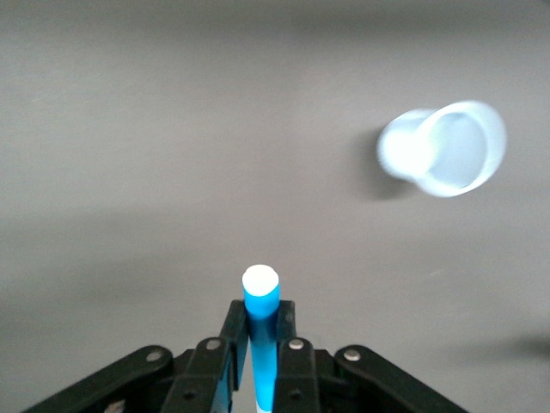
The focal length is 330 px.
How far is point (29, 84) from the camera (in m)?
0.357
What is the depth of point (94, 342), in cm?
43.0
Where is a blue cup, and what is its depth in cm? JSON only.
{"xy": [447, 151], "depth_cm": 39.5}
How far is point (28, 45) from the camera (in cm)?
34.9
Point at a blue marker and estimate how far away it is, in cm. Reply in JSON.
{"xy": [260, 331], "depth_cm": 15.3}
